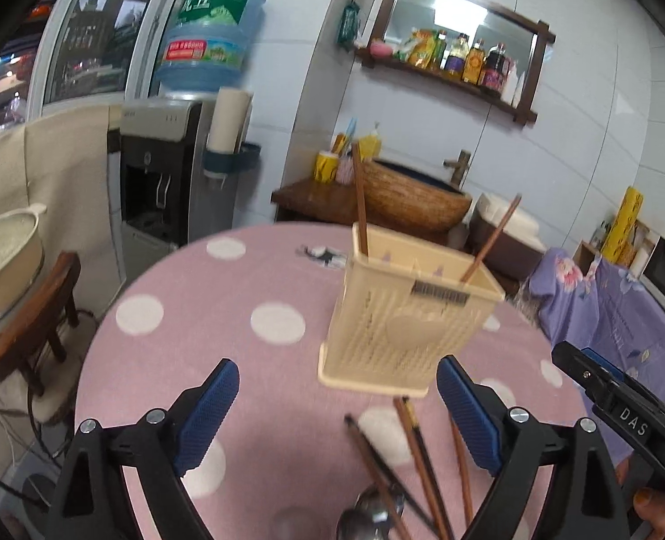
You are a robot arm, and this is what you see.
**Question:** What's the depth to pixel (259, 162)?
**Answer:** 0.809 m

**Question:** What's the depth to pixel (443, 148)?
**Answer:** 0.972 m

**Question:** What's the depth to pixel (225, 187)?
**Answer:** 0.798 m

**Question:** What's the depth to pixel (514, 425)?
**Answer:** 0.057 m

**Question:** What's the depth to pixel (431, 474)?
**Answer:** 0.191 m

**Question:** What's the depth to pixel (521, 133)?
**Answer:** 0.823 m

